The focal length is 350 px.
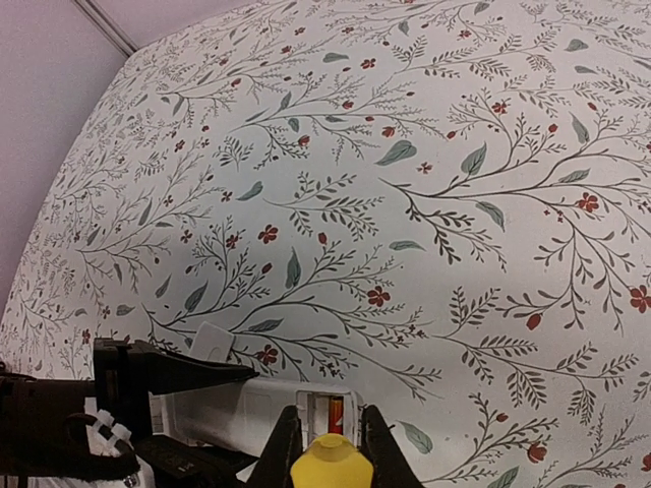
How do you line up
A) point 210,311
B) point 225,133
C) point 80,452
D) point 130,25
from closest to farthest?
point 80,452, point 210,311, point 225,133, point 130,25

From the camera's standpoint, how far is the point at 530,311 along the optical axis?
0.184 m

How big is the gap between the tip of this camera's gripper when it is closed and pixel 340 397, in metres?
0.104

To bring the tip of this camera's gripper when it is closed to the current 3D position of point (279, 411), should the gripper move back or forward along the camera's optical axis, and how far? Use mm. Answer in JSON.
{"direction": "forward", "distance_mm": 98}

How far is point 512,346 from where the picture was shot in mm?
180

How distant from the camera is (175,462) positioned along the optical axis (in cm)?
9.7

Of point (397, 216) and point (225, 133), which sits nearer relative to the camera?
point (397, 216)

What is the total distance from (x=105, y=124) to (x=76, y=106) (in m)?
0.177

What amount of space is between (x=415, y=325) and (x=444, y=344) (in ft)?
0.071

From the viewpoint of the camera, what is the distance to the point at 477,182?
0.229m

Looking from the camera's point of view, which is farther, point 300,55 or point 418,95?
point 300,55

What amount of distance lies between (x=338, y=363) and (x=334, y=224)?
0.332 feet

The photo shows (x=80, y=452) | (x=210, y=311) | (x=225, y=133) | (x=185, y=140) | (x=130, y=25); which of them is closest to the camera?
(x=80, y=452)

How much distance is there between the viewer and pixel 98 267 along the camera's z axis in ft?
1.159

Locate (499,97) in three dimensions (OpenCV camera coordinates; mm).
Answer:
(145, -122, 249)

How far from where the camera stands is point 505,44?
27.0 centimetres

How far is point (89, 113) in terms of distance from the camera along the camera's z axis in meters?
0.612

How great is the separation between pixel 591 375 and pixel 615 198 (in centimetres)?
12.3

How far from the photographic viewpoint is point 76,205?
0.441 meters

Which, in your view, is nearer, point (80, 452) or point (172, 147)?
point (80, 452)

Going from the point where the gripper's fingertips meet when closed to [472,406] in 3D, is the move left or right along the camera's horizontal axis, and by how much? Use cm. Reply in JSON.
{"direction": "right", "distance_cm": 8.4}

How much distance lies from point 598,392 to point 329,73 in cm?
36.0

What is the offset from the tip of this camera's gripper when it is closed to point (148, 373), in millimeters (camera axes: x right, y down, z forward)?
(-92, 14, 58)

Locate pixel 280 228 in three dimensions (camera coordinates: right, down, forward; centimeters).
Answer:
(-3.7, -1.1, 27.5)

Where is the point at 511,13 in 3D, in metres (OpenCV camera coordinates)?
(0.201, -0.250, 0.285)

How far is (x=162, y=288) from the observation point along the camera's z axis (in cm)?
29.8

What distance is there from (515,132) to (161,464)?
29.4 centimetres
